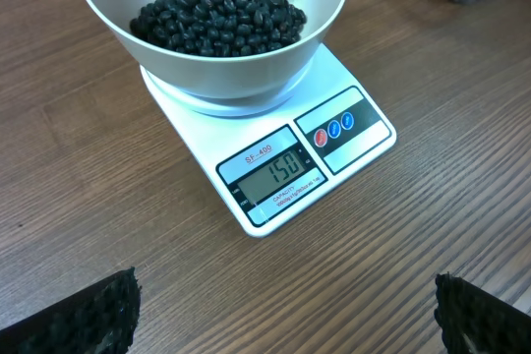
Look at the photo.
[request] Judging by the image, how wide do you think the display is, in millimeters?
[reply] I'd say 20 millimetres.
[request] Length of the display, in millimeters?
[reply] 51 millimetres or so.
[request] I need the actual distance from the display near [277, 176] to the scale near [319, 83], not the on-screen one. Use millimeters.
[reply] Around 92 millimetres.
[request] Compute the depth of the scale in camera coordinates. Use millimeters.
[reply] The camera is 271 millimetres from the scale.
